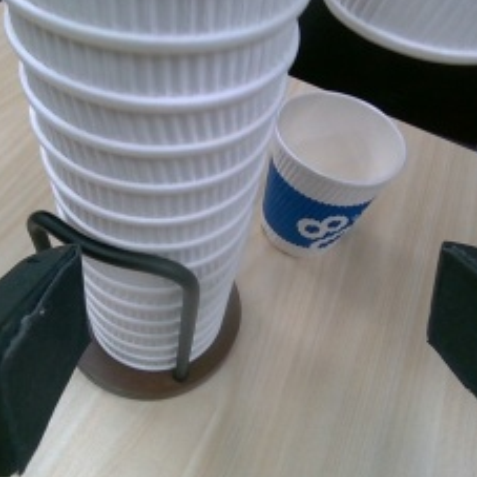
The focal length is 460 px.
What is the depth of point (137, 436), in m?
0.242
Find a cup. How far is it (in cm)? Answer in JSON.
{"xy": [339, 148], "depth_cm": 30.8}
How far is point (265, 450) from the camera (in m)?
0.246
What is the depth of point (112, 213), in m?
0.140
